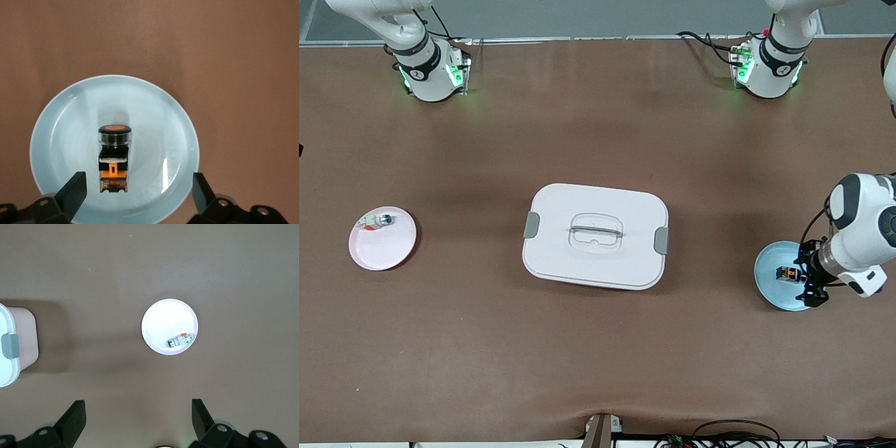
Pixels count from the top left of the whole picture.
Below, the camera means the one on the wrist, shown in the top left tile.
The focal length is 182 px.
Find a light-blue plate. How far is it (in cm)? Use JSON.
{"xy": [61, 140], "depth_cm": 20.9}
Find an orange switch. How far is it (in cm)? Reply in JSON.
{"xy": [114, 157], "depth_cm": 18.1}
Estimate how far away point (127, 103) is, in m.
0.206
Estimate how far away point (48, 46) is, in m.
0.195
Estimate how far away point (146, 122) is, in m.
0.210
